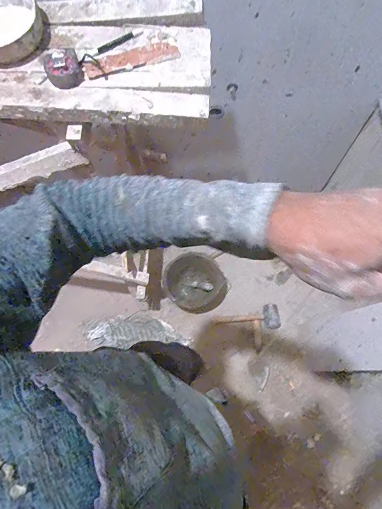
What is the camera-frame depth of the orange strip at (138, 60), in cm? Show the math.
Edge pixels: (85, 72), (177, 47)
Actual span parallel to the image plane ≈ 20.0 cm
Span in the image = √((177 - 85)² + (72 - 47)²) = 95 px
Focal length ≈ 300 px
Depth = focal length · actual span / span in the image = 300 · 20.0 / 95 = 63.2 cm
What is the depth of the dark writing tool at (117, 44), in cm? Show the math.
Edge pixels: (97, 52), (133, 34)
Actual span parallel to the image plane ≈ 8.7 cm
Span in the image = √((133 - 97)² + (52 - 34)²) = 40 px
Depth = focal length · actual span / span in the image = 300 · 8.7 / 40 = 65.2 cm
